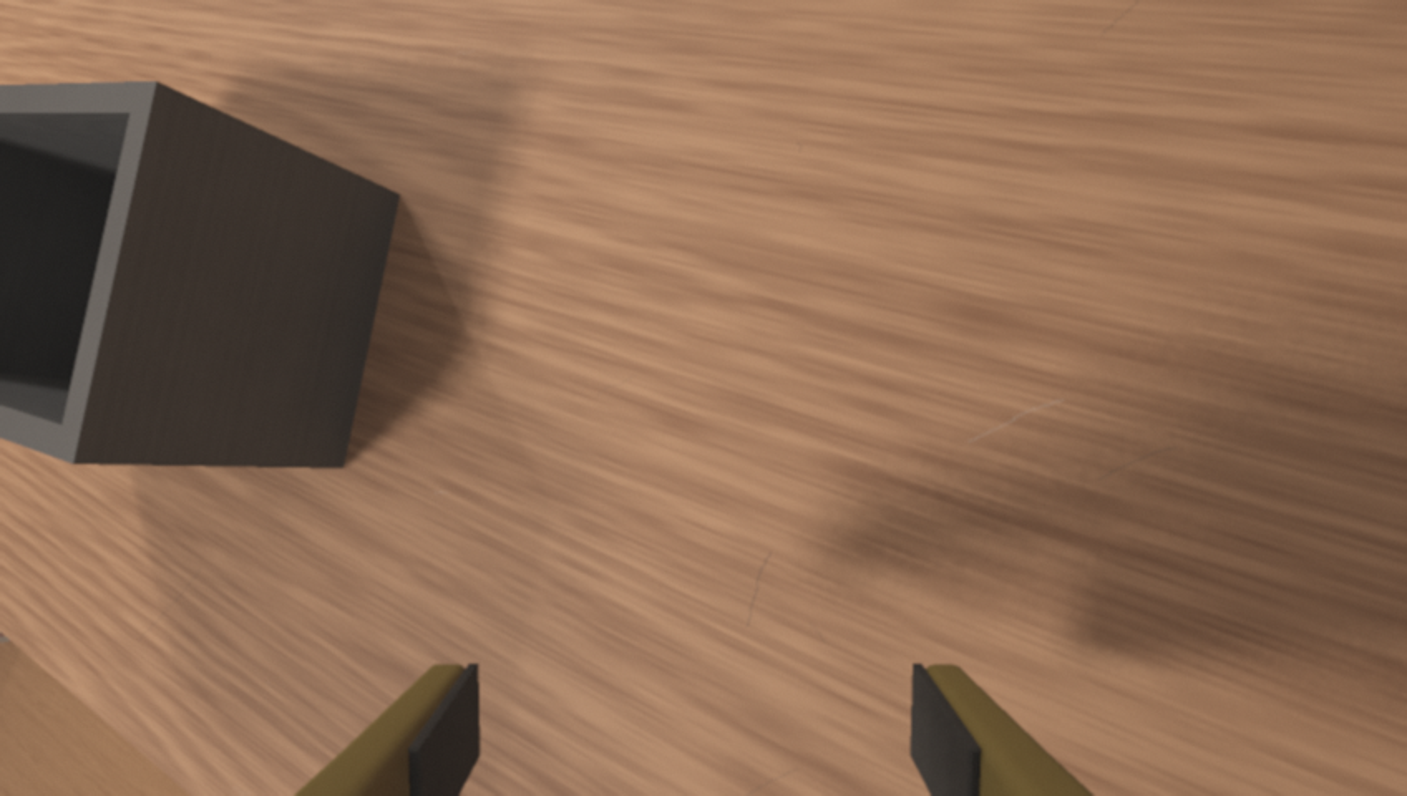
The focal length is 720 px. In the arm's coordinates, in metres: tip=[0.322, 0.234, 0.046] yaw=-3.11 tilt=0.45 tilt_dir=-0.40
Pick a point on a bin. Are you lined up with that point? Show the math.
Bin: at (181, 282)
Where the gripper would land: (782, 646)
Gap right in the image ≈ -0.138 m
Gap up in the image ≈ 0.087 m
Image right, in the arm's axes = (cos(yaw), sin(yaw)) = (cos(-3.11), sin(-3.11)) = (-1.000, -0.032)
Image up, in the arm's axes = (-sin(yaw), cos(yaw)) = (0.032, -1.000)
Move = gap right · image right + gap up · image up = -0.138 · (-1.000, -0.032) + 0.087 · (0.032, -1.000) = (0.141, -0.083) m
Target = tip + move = (0.322, 0.234) + (0.141, -0.083) = (0.463, 0.151) m
Length of the move = √(0.141² + (-0.083)²) = 0.164 m
Lined up (within 0.02 m)? 0.164 ≥ 0.02, so no
